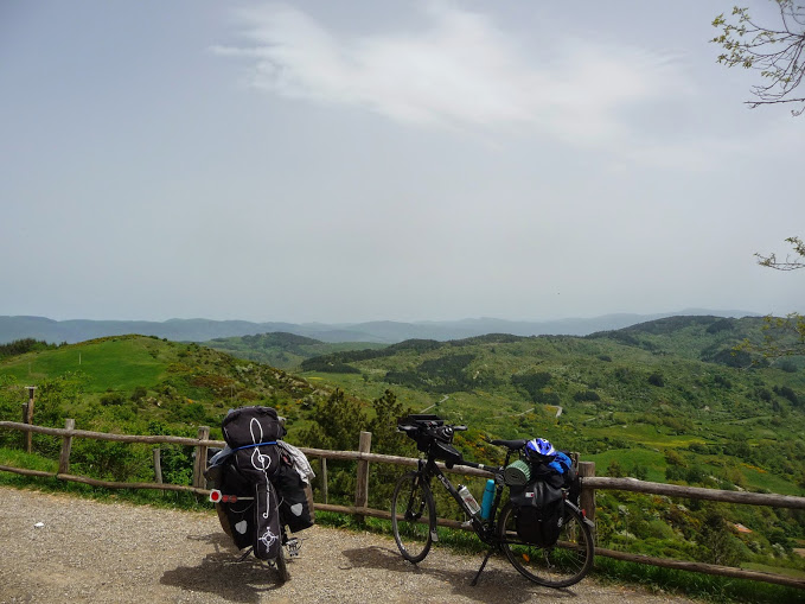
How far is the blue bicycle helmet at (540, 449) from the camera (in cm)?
562.5
